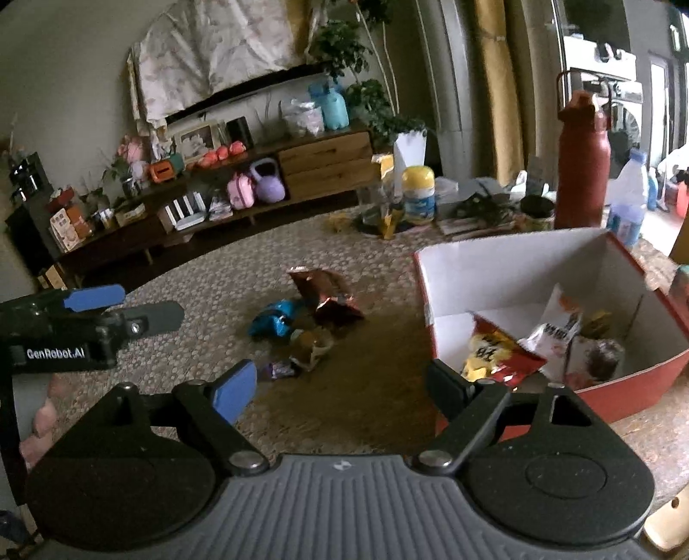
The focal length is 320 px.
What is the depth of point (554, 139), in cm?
117.4
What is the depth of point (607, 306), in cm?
32.4
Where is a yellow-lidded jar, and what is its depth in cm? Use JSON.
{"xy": [417, 178], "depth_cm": 54.4}
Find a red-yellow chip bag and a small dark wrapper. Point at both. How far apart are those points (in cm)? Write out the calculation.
Red-yellow chip bag: at (496, 356), depth ≈ 25.6 cm
Small dark wrapper: at (326, 292), depth ≈ 41.7 cm
Gap across the image ≈ 16.4 cm
Depth gap = 41.7 - 25.6 = 16.1 cm
Total distance = √(gap across the image² + depth gap²) = √(16.4² + 16.1²) = 23.0 cm
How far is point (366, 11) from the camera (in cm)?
120.5
